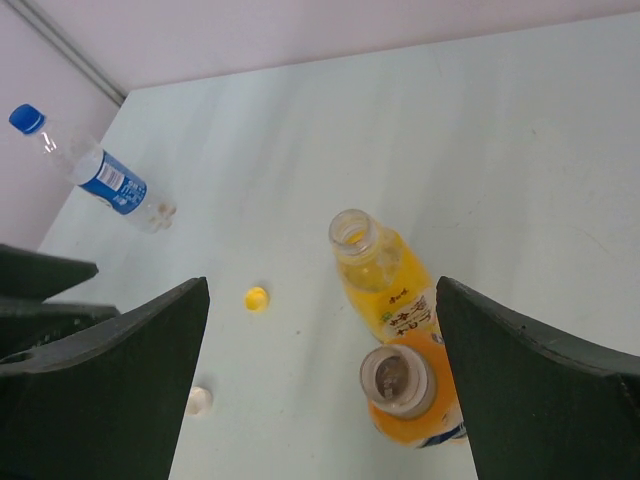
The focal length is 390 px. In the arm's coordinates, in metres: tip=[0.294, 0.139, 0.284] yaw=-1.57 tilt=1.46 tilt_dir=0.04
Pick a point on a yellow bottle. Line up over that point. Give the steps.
Yellow bottle: at (405, 374)
Where the gripper would land: (436, 404)
Gap right in the image ~ 0.013 m (measured in the arm's xy plane; from this camera angle, the point appears left of the landing spot)
Gap up in the image ~ -0.018 m (measured in the arm's xy plane; from this camera angle, the point appears above the landing spot)
Image right, in the arm's axes = (cos(yaw), sin(yaw)) = (cos(-1.57), sin(-1.57)) = (0.001, -1.000)
Image up, in the arm's axes = (-sin(yaw), cos(yaw)) = (1.000, 0.001)
Move = gap right * image right + gap up * image up = 0.013 * (0.001, -1.000) + (-0.018) * (1.000, 0.001) = (-0.018, -0.013) m
New position = tip + move = (0.294, 0.139) + (-0.018, -0.013) = (0.276, 0.126) m
Length of the move = sqrt((-0.018)**2 + (-0.013)**2) = 0.022 m
Lined up before moving (within 0.02 m)? 0.022 >= 0.02, so no
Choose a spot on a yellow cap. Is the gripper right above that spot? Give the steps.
Yellow cap: at (256, 299)
Where the gripper would land: (436, 404)
Gap right in the image ~ -0.194 m
Gap up in the image ~ 0.132 m
Image right, in the arm's axes = (cos(yaw), sin(yaw)) = (cos(-1.57), sin(-1.57)) = (0.001, -1.000)
Image up, in the arm's axes = (-sin(yaw), cos(yaw)) = (1.000, 0.001)
Move = gap right * image right + gap up * image up = -0.194 * (0.001, -1.000) + 0.132 * (1.000, 0.001) = (0.132, 0.194) m
New position = tip + move = (0.294, 0.139) + (0.132, 0.194) = (0.426, 0.333) m
Length of the move = sqrt(0.132**2 + 0.194**2) = 0.235 m
Lined up (within 0.02 m)? 0.235 >= 0.02, so no
